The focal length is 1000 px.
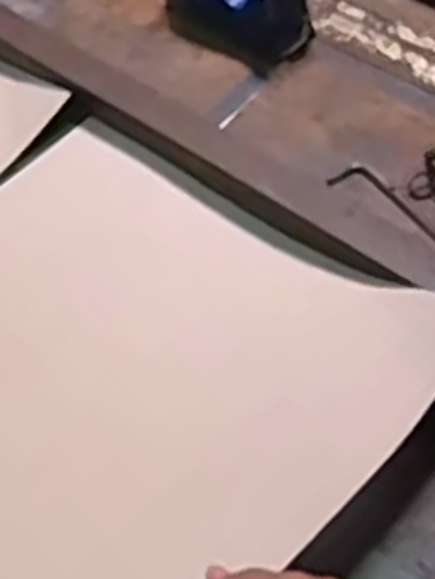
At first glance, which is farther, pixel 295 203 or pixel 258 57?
pixel 258 57

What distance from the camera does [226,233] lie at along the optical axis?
2.687 feet

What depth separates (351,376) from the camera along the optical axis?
739 mm

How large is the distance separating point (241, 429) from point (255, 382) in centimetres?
3.6

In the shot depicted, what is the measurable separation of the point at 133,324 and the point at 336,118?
0.267 metres

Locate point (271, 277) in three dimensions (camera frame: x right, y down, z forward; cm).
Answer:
(4.2, -0.9, 77.6)

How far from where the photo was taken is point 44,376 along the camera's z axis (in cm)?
80.4

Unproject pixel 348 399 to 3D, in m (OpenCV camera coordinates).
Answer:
(0.096, 0.080, 0.739)

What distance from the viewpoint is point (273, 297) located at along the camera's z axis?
769mm

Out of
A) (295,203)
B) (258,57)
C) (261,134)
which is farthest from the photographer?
(258,57)

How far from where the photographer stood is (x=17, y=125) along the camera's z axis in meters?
0.933

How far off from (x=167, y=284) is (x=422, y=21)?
172.8cm

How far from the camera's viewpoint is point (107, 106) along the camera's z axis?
0.905 metres

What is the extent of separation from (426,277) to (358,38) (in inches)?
13.09

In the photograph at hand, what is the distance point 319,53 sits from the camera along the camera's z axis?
954 millimetres

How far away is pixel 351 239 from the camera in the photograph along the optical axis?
763mm

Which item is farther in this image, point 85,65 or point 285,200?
point 85,65

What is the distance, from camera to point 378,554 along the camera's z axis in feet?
2.130

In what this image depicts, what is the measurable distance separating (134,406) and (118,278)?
104 millimetres

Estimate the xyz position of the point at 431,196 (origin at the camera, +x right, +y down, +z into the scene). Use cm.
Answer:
(17.6, -7.6, 81.4)

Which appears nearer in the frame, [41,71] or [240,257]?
[240,257]

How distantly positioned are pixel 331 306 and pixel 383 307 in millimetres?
41

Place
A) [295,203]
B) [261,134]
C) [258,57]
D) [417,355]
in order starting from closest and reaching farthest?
[417,355] < [295,203] < [261,134] < [258,57]
